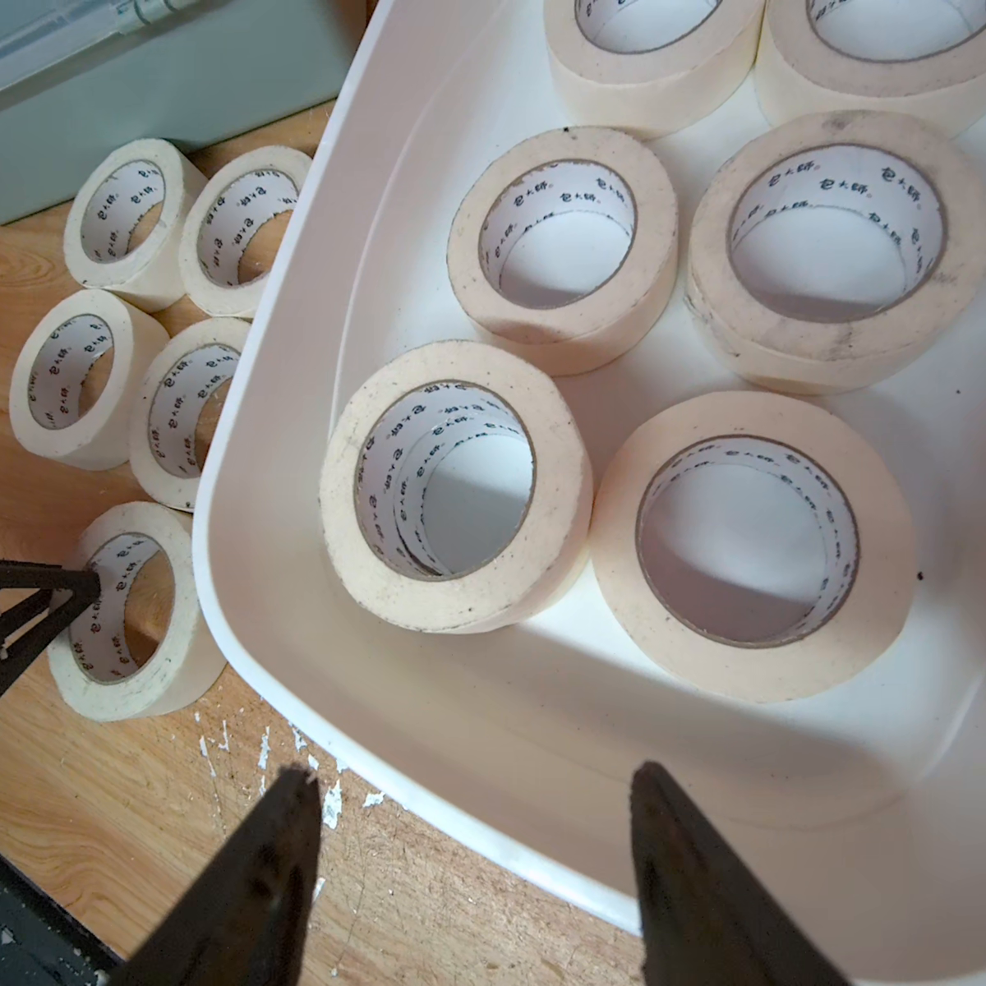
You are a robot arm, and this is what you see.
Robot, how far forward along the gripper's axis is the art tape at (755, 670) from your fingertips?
6.4 centimeters
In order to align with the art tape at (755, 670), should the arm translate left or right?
right
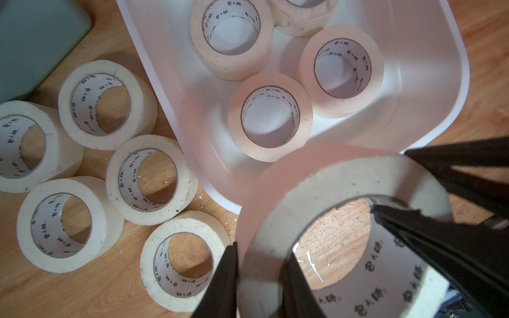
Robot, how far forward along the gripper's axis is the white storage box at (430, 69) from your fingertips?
17.6 centimeters
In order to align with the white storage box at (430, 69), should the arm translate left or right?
right
